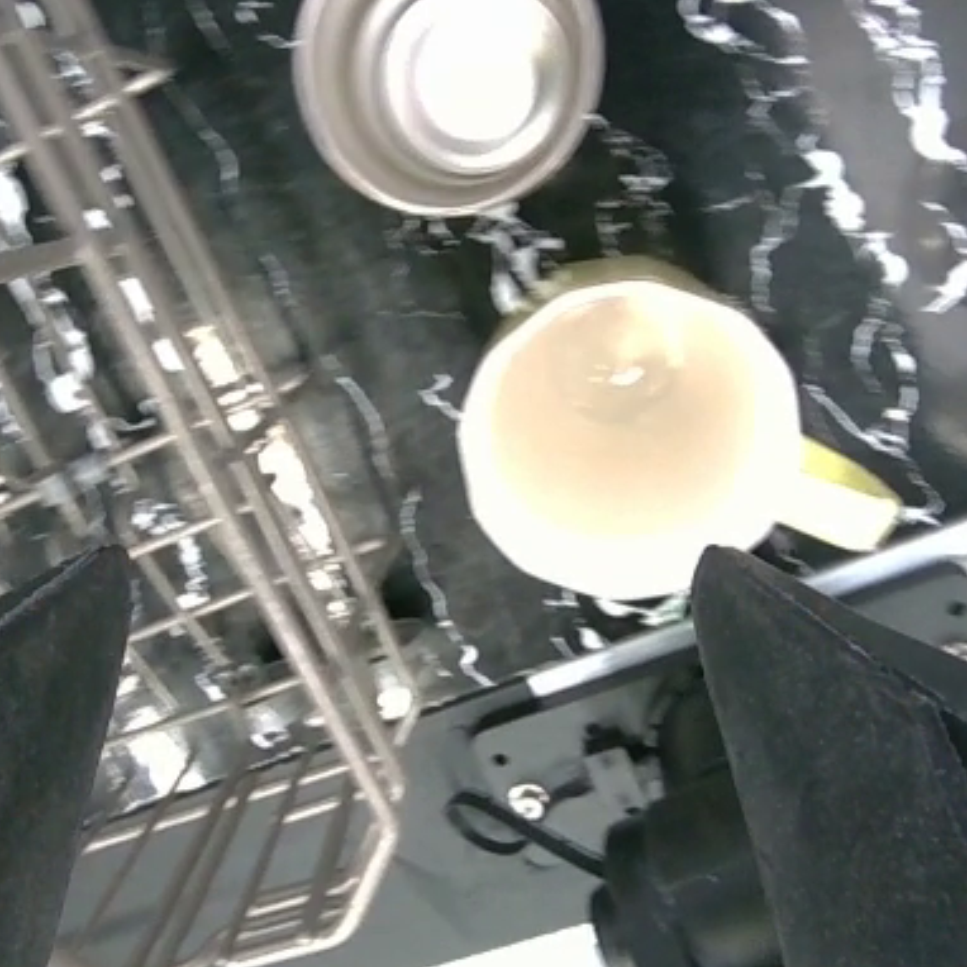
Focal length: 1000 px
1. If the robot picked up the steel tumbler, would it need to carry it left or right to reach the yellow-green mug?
Right
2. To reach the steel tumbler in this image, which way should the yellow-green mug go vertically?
Up
